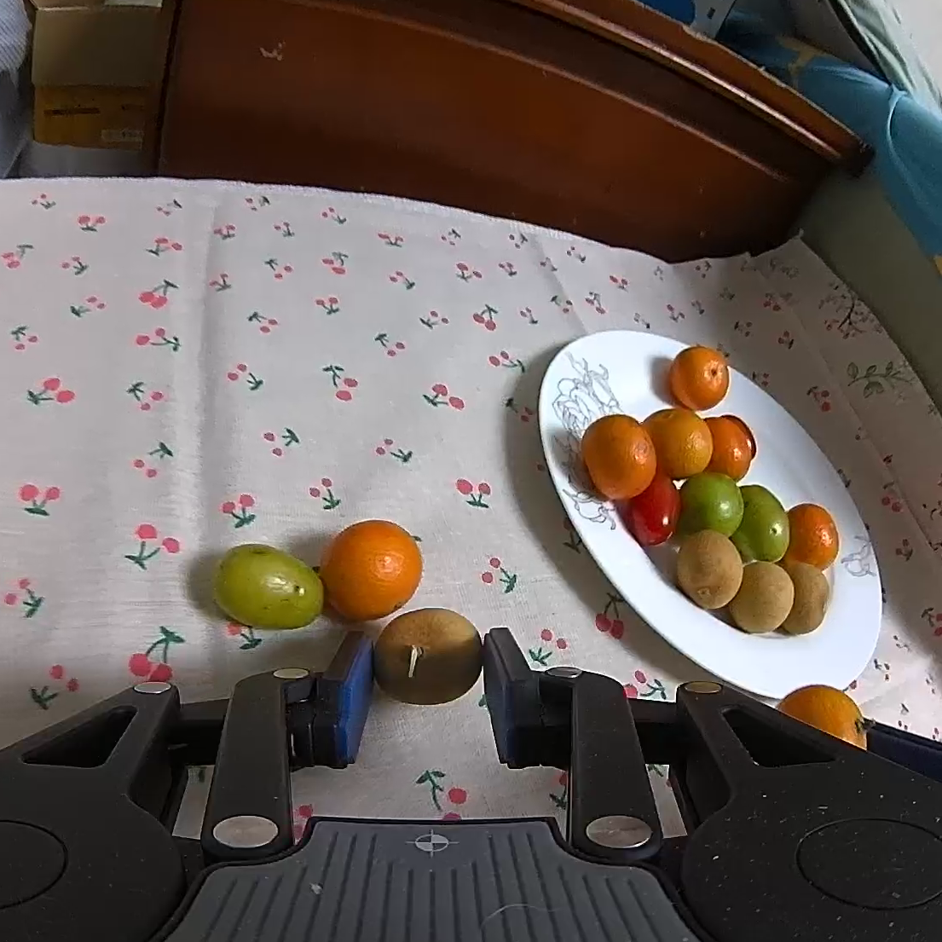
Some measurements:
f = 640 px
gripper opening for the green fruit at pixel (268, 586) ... 3.2 centimeters
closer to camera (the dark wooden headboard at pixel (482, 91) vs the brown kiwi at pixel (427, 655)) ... The brown kiwi
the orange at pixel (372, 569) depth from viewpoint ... 17.8 centimeters
